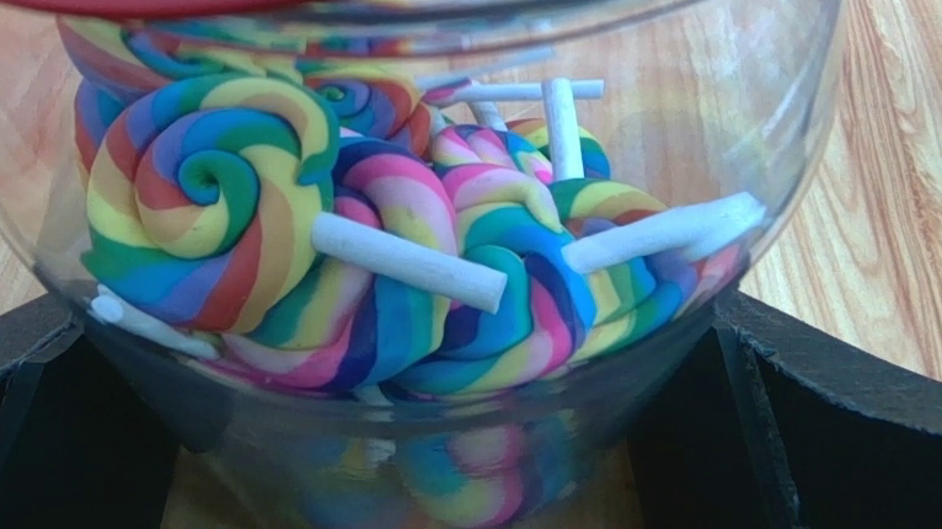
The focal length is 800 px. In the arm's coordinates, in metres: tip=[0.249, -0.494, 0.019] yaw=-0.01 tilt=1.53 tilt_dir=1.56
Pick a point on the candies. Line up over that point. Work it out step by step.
Candies: at (203, 185)
Where the gripper would land: (405, 265)
Error right in the image ≈ -0.020 m
Error up in the image ≈ -0.032 m (measured in the arm's xy plane; from this camera angle, the point appears above the landing spot)
Image right, in the arm's axes = (cos(yaw), sin(yaw)) = (cos(-0.01), sin(-0.01)) = (1.000, -0.010)
Image up, in the arm's axes = (-sin(yaw), cos(yaw)) = (0.010, 1.000)
Move = error right × image right + error up × image up = -0.020 × (1.000, -0.010) + (-0.032) × (0.010, 1.000) = (-0.020, -0.032) m
New position = tip + move = (0.249, -0.494) + (-0.020, -0.032) = (0.229, -0.526) m
Distance to move = √((-0.020)² + (-0.032)²) = 0.038 m
Lined up before moving (within 0.02 m)? 0.038 ≥ 0.02, so no
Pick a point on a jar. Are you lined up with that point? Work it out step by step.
Jar: at (766, 46)
Where the gripper would land: (405, 265)
Error right in the image ≈ 0.084 m
Error up in the image ≈ 0.058 m
Image right, in the arm's axes = (cos(yaw), sin(yaw)) = (cos(-0.01), sin(-0.01)) = (1.000, -0.010)
Image up, in the arm's axes = (-sin(yaw), cos(yaw)) = (0.010, 1.000)
Move = error right × image right + error up × image up = 0.084 × (1.000, -0.010) + 0.058 × (0.010, 1.000) = (0.085, 0.057) m
New position = tip + move = (0.249, -0.494) + (0.085, 0.057) = (0.334, -0.437) m
Distance to move = √(0.085² + 0.057²) = 0.102 m
Lined up (within 0.02 m)? 0.102 ≥ 0.02, so no
